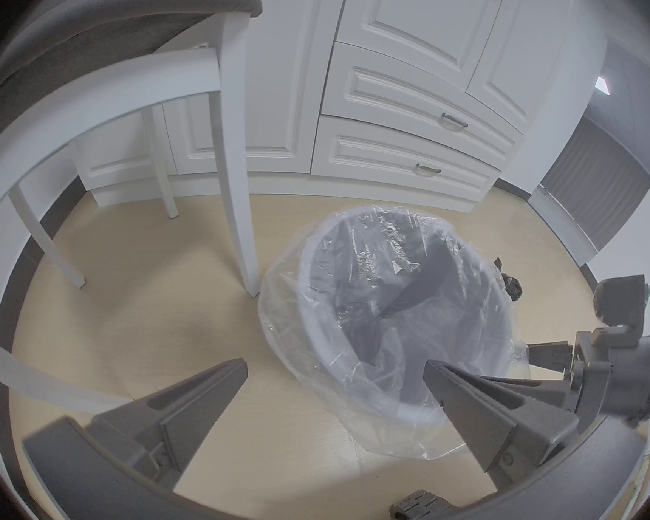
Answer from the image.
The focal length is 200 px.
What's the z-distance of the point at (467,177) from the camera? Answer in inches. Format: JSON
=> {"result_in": 25.2}
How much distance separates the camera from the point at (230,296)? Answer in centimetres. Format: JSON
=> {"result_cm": 37.8}
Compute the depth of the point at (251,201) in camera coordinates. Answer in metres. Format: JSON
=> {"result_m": 0.581}
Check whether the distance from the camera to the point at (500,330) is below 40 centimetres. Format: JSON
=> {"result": true}
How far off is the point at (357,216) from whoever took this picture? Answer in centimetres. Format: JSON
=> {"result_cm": 20.9}
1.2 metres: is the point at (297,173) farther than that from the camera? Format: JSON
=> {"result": false}
